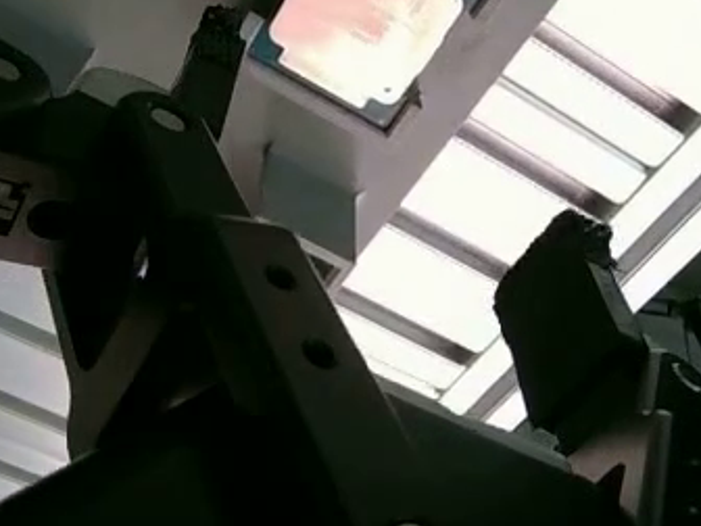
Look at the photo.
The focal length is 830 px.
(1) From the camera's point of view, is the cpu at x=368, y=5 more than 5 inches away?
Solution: yes
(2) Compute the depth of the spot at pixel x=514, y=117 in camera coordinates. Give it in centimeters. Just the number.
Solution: 26.6
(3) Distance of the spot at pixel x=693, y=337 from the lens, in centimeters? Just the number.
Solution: 126.2
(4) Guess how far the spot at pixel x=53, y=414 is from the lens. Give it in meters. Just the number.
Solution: 0.346
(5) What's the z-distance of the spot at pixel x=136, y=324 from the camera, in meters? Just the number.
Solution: 0.099
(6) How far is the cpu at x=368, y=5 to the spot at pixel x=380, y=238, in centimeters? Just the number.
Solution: 9.4
